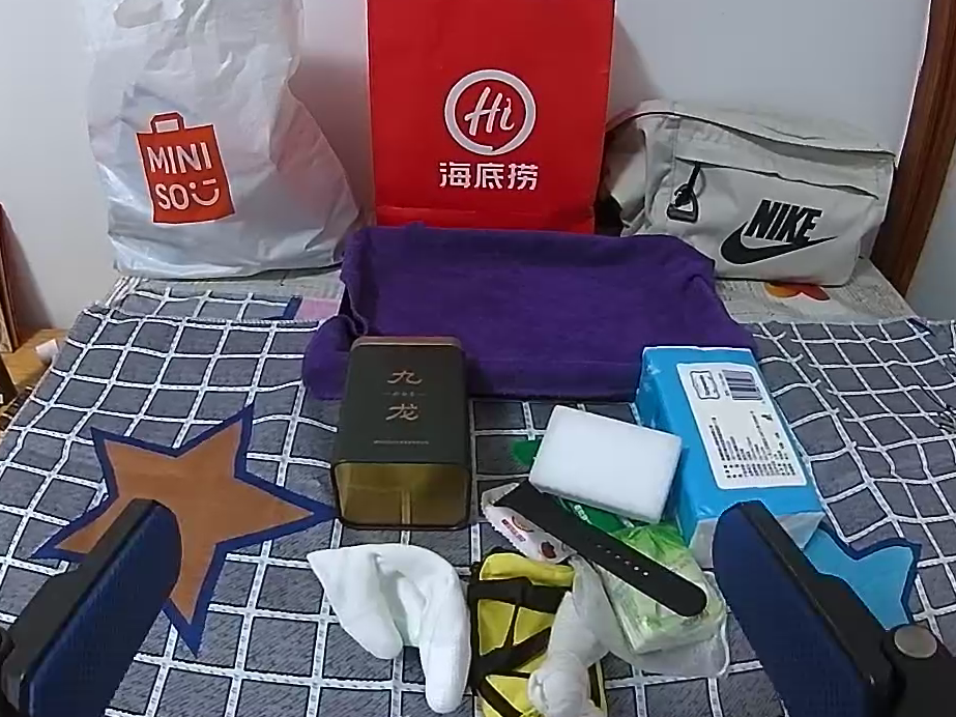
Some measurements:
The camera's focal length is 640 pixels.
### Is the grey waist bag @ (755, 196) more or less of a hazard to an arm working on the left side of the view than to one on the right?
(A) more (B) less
(B) less

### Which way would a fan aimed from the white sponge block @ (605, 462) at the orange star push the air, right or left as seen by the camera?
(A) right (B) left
(B) left

